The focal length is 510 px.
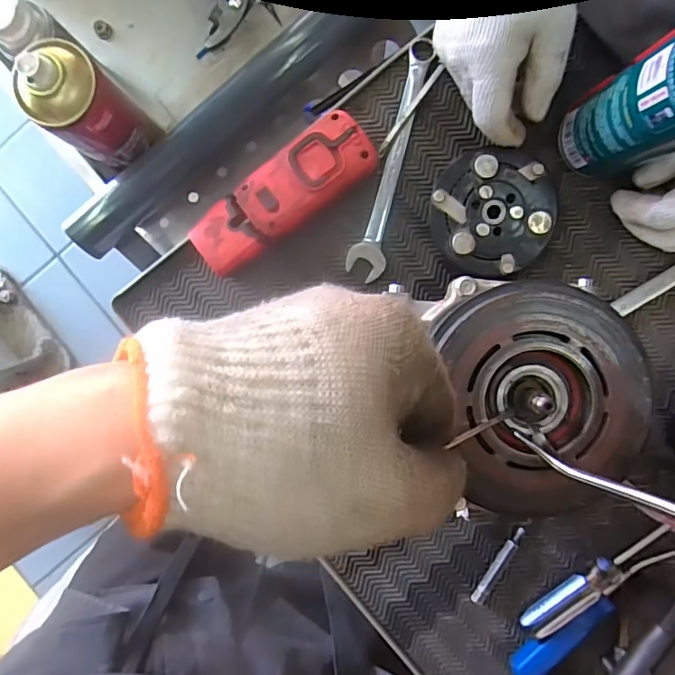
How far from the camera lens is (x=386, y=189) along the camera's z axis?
0.43m

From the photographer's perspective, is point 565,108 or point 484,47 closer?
point 484,47

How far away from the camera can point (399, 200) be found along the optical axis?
0.43 meters

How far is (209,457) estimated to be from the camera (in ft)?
0.45

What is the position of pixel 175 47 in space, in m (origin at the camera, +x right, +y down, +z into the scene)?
(-0.164, -0.295, 0.522)

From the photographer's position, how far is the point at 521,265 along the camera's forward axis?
420mm

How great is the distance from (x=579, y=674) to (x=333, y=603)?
217 millimetres

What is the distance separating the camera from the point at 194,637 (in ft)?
1.21

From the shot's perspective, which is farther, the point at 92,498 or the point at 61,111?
the point at 61,111

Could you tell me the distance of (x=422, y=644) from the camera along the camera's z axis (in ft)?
1.45

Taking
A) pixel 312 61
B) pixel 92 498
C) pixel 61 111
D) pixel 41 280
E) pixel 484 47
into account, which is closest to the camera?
pixel 92 498

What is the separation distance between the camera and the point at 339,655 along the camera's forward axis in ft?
1.30

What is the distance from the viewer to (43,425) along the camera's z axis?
134 mm

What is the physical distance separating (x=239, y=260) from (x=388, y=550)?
277mm

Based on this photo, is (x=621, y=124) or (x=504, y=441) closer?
(x=504, y=441)

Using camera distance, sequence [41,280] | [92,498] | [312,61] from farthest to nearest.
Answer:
[41,280]
[312,61]
[92,498]

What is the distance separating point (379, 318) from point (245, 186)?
282 mm

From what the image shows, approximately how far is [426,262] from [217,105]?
0.23m

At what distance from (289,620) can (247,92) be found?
0.46 meters

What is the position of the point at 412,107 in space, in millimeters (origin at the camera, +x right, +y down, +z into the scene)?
(61, -186, 417)

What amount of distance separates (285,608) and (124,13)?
1.957ft

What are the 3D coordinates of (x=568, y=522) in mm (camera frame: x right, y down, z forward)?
(197, 158, 440)

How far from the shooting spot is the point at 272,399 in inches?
5.69
